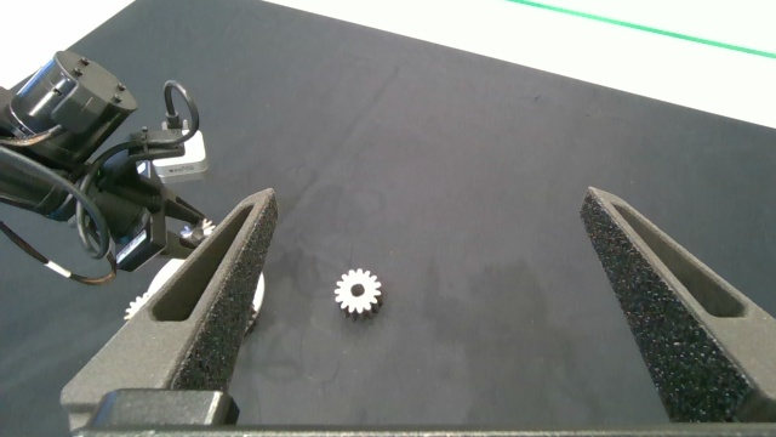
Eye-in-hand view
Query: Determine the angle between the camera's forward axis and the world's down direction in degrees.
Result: About 32 deg.
